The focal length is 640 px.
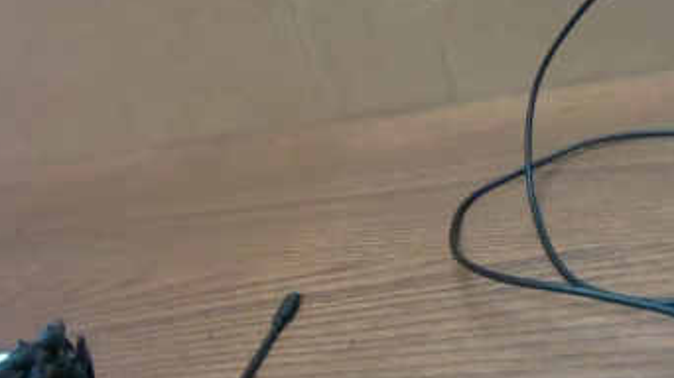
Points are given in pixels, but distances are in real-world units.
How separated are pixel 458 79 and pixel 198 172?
28.8 centimetres

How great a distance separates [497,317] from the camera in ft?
1.183

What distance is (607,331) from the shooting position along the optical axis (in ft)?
1.063

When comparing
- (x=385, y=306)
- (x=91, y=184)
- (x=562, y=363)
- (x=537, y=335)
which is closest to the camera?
(x=562, y=363)

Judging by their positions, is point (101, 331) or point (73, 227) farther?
point (73, 227)

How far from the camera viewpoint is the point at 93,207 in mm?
700

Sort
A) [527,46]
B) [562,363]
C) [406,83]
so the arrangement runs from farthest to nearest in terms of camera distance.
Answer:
[406,83], [527,46], [562,363]

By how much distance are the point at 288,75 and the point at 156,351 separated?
1.134ft

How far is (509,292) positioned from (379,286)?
8.8cm

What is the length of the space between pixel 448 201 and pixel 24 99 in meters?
0.608

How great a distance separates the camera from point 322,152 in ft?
2.097

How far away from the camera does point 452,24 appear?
0.604 metres

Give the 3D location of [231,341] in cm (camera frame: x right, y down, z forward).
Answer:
(-6.5, 9.6, 42.8)

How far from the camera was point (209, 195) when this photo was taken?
635 mm

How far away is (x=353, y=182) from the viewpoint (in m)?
0.562

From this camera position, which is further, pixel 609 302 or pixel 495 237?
pixel 495 237

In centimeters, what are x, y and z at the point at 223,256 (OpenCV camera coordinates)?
(-8.6, 5.2, 52.4)

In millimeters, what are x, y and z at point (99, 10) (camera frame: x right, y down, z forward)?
(-262, -201, 740)

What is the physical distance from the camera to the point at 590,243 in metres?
0.387

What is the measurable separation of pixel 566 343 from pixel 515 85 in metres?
0.342

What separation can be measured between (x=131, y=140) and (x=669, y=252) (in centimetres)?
64.9

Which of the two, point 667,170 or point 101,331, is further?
point 101,331

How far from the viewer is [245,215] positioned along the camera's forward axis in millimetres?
574
